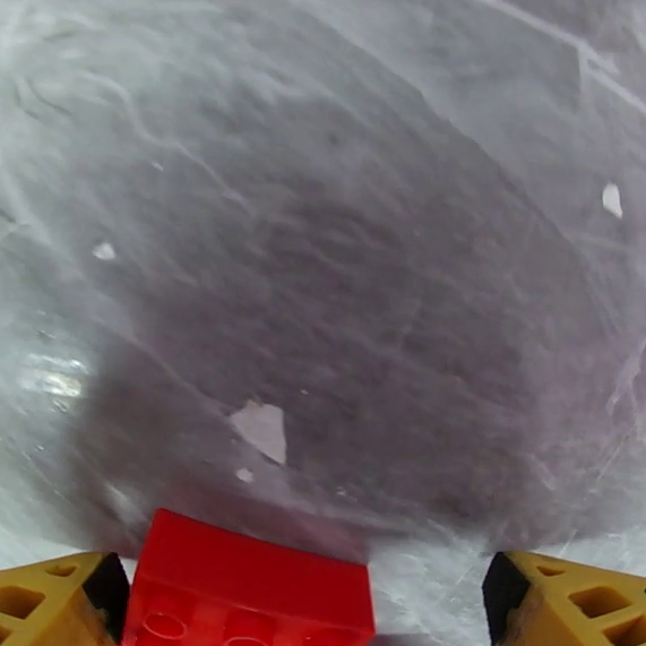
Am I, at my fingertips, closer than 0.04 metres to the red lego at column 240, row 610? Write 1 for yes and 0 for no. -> 1
